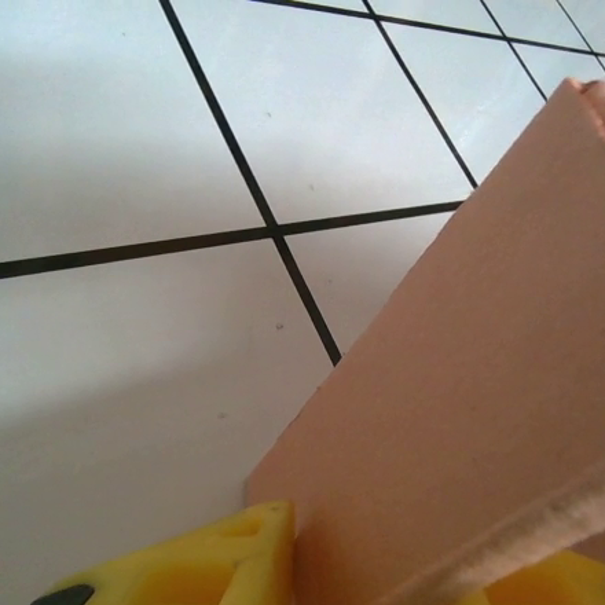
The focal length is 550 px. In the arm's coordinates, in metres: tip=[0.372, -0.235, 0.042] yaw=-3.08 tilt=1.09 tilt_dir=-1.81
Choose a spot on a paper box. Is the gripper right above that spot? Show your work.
Paper box: at (556, 345)
Going straight down, the gripper lands at: (354, 531)
Error right in the picture ≈ -0.004 m
Error up in the picture ≈ 0.010 m
Picture right, in the arm's axes = (cos(yaw), sin(yaw)) = (cos(-3.08), sin(-3.08)) = (-0.998, -0.062)
Picture up, in the arm's axes = (-sin(yaw), cos(yaw)) = (0.062, -0.998)
Move = error right × picture right + error up × picture up = -0.004 × (-0.998, -0.062) + 0.010 × (0.062, -0.998) = (0.005, -0.010) m
Target = tip + move = (0.372, -0.235) + (0.005, -0.010) = (0.377, -0.245) m
Length of the move = √(0.005² + (-0.010)²) = 0.011 m
Lined up (within 0.02 m)? 0.011 < 0.02, so yes
